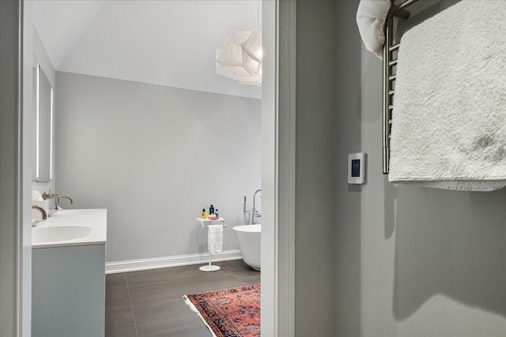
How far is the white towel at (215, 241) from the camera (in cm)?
390.6
